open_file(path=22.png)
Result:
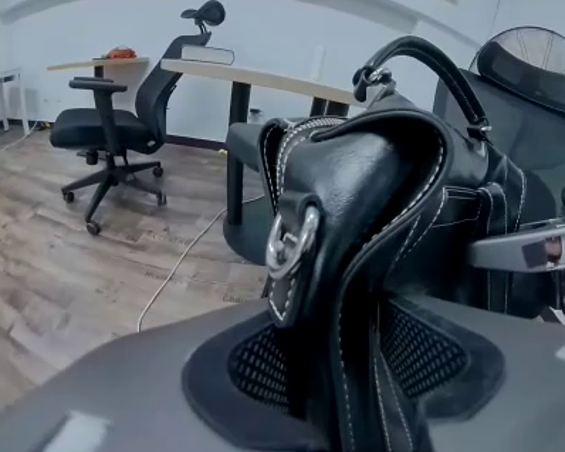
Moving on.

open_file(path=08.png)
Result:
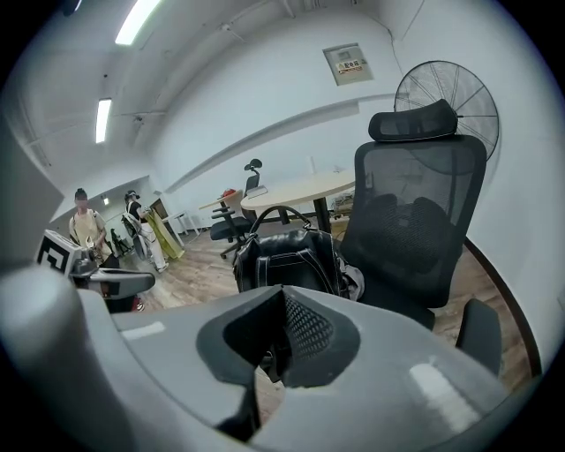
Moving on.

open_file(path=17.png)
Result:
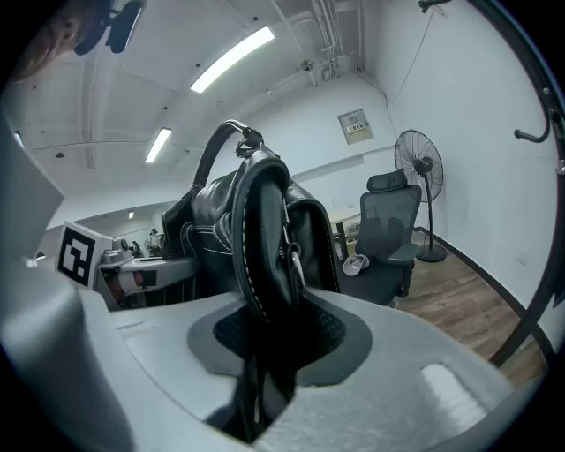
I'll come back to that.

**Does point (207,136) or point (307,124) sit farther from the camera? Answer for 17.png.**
Point (207,136).

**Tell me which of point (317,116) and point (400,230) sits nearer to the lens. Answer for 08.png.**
Point (400,230).

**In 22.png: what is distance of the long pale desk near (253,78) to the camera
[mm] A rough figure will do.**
About 339 millimetres.

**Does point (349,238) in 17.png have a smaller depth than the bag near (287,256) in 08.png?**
No.

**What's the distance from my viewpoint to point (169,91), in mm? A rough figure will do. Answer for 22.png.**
About 925 millimetres.

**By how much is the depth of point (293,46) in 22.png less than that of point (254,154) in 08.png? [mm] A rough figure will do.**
665 millimetres.

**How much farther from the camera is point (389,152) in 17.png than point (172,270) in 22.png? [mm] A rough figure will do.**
735 millimetres.

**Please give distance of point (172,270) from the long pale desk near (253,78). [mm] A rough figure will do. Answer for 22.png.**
About 776 millimetres.

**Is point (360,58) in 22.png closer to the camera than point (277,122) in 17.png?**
Yes.

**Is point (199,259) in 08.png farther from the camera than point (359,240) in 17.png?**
Yes.

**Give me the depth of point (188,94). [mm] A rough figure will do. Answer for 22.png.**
About 1549 millimetres.

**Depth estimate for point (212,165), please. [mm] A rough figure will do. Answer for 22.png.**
About 1595 millimetres.

